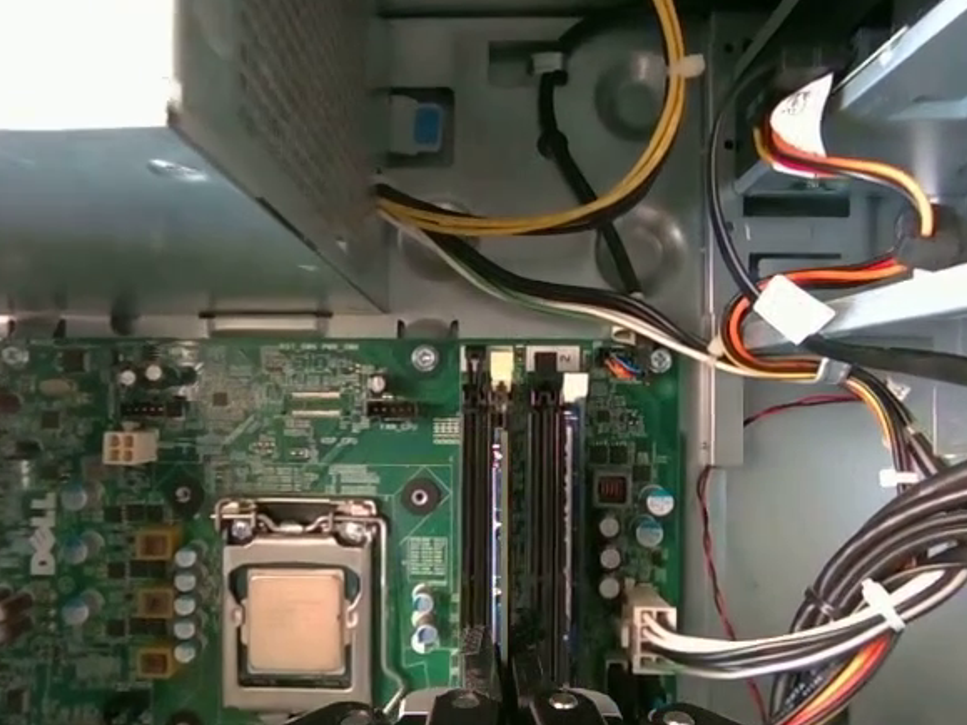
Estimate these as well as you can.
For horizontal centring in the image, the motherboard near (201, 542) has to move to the right.
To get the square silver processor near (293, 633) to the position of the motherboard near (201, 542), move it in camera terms 3.0 centimeters to the left, 2.7 centimeters up and 0.5 centimeters forward.
